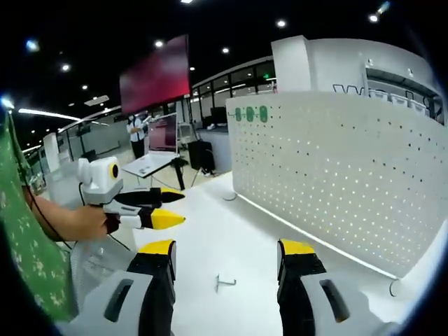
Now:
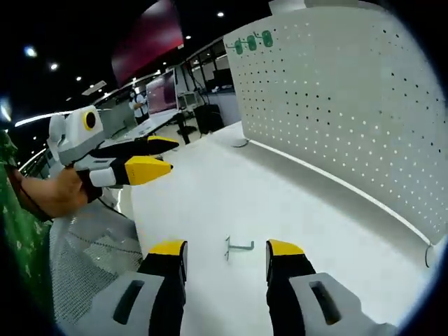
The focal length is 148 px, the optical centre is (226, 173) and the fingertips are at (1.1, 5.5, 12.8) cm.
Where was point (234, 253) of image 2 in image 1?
[222, 287]
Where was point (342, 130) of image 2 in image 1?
[330, 197]
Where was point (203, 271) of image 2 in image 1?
[197, 299]
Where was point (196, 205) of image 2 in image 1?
[192, 249]
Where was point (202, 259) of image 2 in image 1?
[197, 290]
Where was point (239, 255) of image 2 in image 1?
[226, 288]
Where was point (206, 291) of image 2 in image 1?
[200, 313]
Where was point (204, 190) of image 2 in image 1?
[199, 238]
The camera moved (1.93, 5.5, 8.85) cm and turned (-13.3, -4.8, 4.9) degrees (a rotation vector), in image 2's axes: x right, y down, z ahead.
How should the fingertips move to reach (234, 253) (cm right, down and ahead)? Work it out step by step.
Same point in image 1: (222, 287)
Lens distortion: too large to triangulate
Depth by eye ≈ 21.0 cm
Right of the camera ≈ 1.2 cm
Down from the camera ≈ 12.7 cm
From the fingertips = (right, down, depth) - fingertips = (1.2, 12.7, 21.0) - (1.1, 5.5, 12.8) = (0.1, 7.2, 8.2) cm
Between the fingers? no
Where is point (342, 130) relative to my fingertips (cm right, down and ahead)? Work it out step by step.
Same point in image 1: (330, 197)
Lens distortion: too large to triangulate
Depth by eye ≈ 20.9 cm
Right of the camera ≈ 22.1 cm
Down from the camera ≈ -8.1 cm
From the fingertips = (right, down, depth) - fingertips = (22.1, -8.1, 20.9) - (1.1, 5.5, 12.8) = (21.0, -13.6, 8.1) cm
Between the fingers? no
